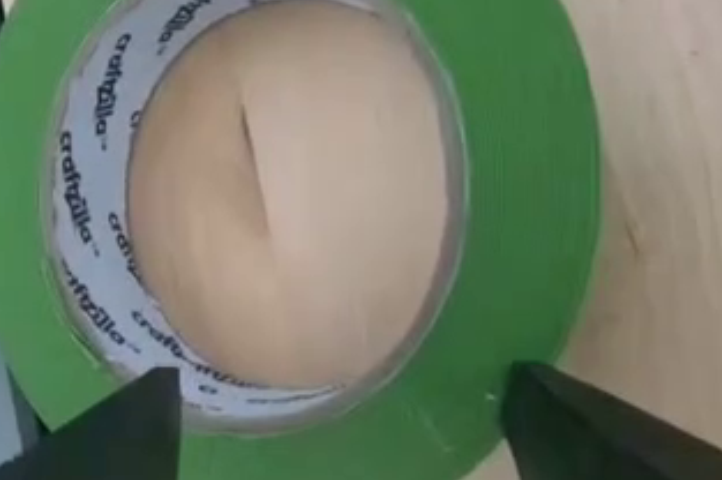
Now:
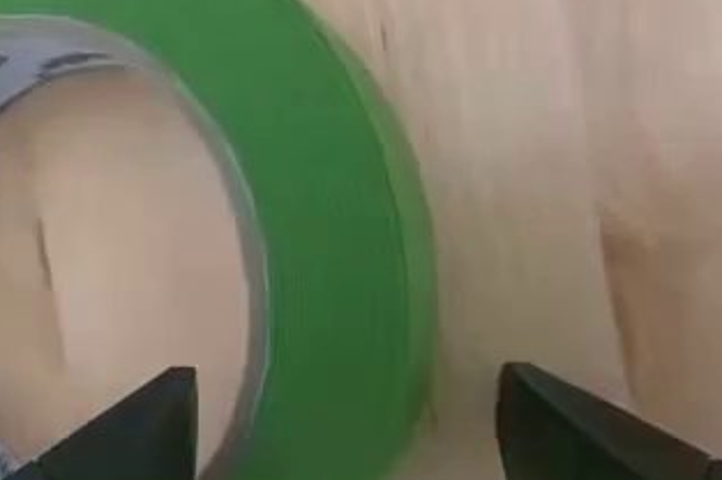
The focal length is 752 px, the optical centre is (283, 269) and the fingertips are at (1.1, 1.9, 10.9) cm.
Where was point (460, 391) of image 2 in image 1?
[656, 215]
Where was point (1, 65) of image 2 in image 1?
out of view
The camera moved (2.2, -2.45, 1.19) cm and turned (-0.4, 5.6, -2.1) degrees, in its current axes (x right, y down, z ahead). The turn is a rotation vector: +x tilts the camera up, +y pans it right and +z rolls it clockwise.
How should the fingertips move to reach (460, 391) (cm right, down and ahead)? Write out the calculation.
Same point in image 1: (656, 215)
Lens distortion: small
Corrected for the turn = (656, 215) rotated by (0.4, -5.6, 2.1) degrees = (570, 224)
Shift in y = 224 - 391 = -167 px
Pixels from centre = 224 - 269 = -45 px
Depth = (focal length * move down - pixels from centre * move ahead) / shift = (752 * (-2.45) - (-45) * 1.19) / (-167) = (-1842.4 - (-53.55)) / (-167) = -1788.85 / (-167) = 10.7 cm
Right of the camera = (x - centre x) * depth / focal length = (460 - 283) * 10.7 / 752 = 2.5 cm
Down from the camera = (y - centre y) * depth / focal length = (391 - 269) * 10.7 / 752 = 1.7 cm
From the fingertips = (right, down, depth) - fingertips = (2.5, 1.7, 10.7) - (1.1, 1.9, 10.9) = (1.4, -0.2, -0.2) cm
Would the fingertips close on that exact spot? yes
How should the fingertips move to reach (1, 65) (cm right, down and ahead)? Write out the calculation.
Same point in image 1: out of view, so can't triangulate
Depth by eye ≈ 11.8 cm
Right of the camera = (x - centre x) * depth / focal length = (1 - 283) * 11.8 / 752 = -4.4 cm
Down from the camera = (y - centre y) * depth / focal length = (65 - 269) * 11.8 / 752 = -3.2 cm
From the fingertips = (right, down, depth) - fingertips = (-4.4, -3.2, 11.8) - (1.1, 1.9, 10.9) = (-5.5, -5.1, 0.9) cm
Would the fingertips close on that exact spot? no
